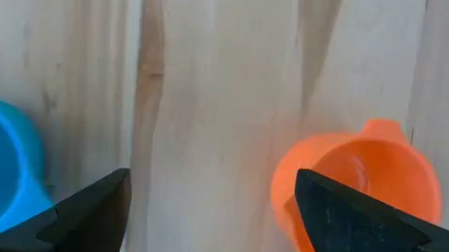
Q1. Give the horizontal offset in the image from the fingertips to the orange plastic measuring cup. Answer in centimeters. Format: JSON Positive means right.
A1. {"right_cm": 9.5}

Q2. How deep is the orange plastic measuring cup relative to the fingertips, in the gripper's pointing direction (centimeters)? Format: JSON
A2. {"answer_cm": 6.5}

